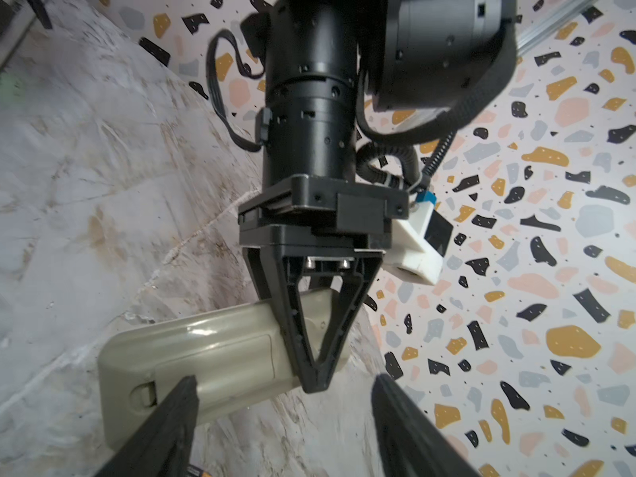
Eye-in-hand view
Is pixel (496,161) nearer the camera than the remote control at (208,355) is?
No.

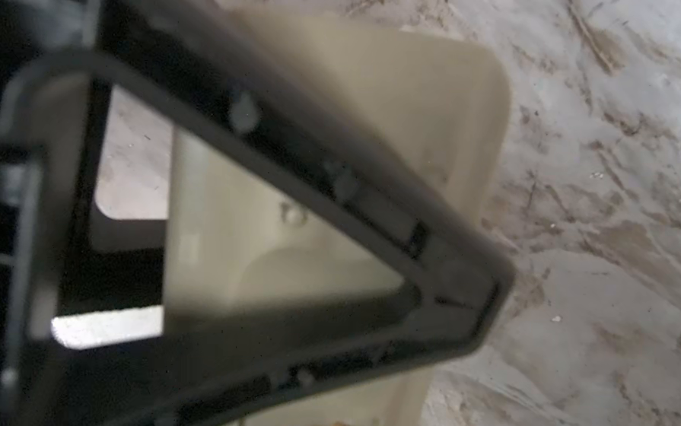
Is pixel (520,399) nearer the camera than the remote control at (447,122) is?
No.

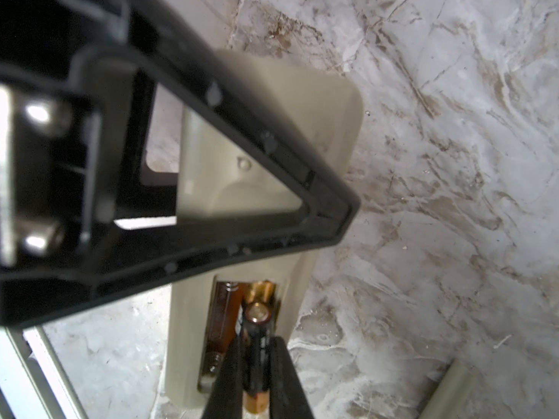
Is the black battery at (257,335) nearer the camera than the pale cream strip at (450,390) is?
Yes.

